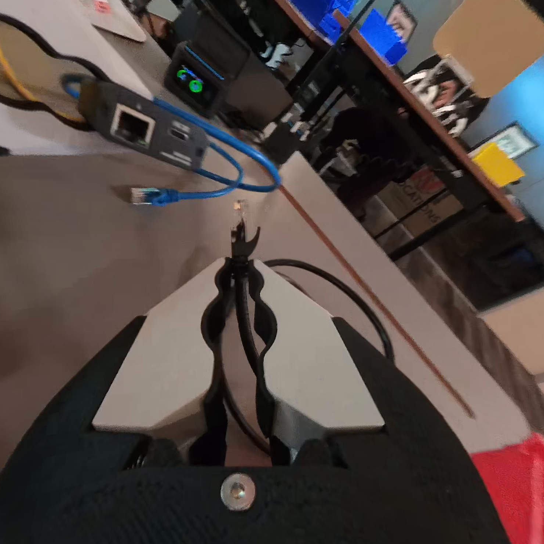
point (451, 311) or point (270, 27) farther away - Point (451, 311).
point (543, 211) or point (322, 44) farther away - Point (543, 211).
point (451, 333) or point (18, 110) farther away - Point (451, 333).
